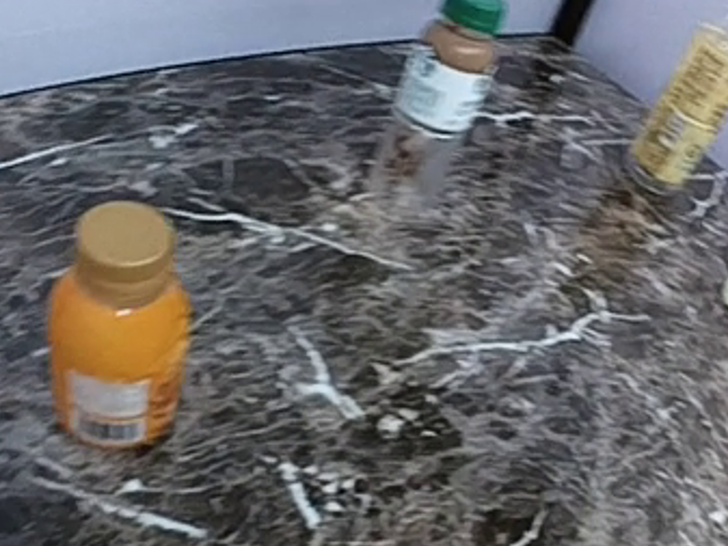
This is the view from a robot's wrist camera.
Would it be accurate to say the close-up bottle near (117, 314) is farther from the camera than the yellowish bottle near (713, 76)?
no

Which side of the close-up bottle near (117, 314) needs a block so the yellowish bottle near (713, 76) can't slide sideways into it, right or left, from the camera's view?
right

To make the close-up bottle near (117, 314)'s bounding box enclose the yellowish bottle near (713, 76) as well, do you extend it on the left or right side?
right

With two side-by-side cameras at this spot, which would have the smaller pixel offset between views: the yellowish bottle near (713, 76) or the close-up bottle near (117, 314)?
the yellowish bottle

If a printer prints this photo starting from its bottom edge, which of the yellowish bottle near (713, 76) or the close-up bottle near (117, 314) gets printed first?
the close-up bottle

